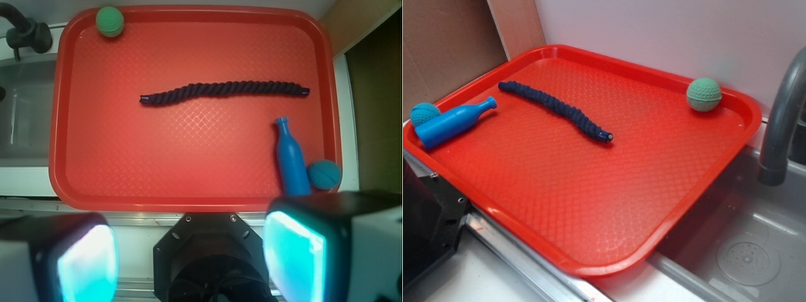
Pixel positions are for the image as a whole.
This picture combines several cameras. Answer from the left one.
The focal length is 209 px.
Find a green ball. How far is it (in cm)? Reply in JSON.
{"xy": [109, 22], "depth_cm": 28.5}
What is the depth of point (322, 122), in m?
0.300
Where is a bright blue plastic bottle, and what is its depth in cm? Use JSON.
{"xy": [291, 161], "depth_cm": 27.4}
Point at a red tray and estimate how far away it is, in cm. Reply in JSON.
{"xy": [189, 164], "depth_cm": 29.8}
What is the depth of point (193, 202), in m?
0.289
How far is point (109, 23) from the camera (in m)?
0.285
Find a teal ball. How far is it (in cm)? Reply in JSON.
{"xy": [324, 174], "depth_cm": 27.1}
